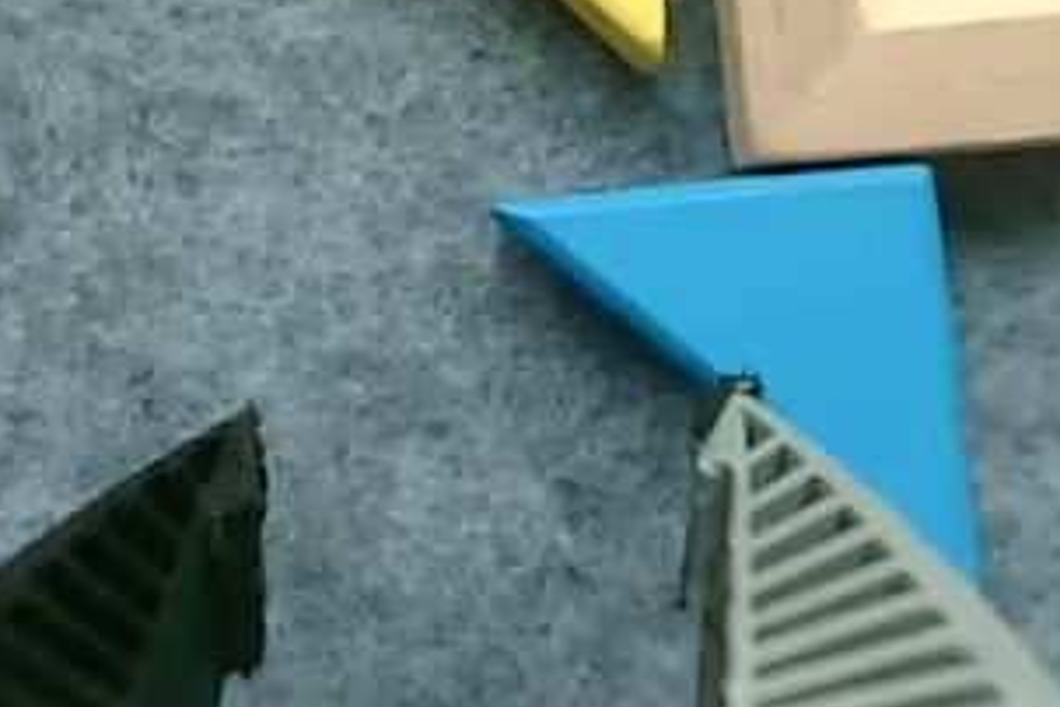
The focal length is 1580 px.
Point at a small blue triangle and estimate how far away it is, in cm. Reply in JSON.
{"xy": [806, 281], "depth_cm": 12.0}
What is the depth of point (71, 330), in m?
0.134
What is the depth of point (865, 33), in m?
0.122
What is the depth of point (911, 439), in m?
0.121
